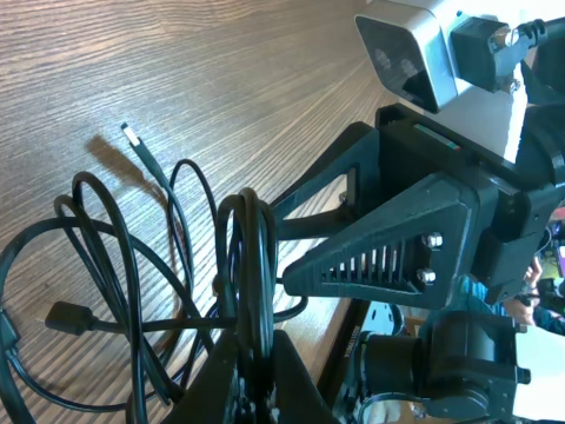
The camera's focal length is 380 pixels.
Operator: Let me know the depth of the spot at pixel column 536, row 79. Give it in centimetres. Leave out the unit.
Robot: 19.5
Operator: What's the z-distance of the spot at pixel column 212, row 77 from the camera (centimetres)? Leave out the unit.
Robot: 33.1
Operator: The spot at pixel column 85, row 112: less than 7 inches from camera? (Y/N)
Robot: N
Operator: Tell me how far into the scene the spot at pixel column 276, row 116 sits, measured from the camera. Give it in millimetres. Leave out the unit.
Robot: 405
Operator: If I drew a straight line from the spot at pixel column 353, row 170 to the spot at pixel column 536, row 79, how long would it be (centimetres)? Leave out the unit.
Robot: 9.8
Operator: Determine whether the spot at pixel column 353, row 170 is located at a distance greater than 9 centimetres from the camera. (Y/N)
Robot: Y
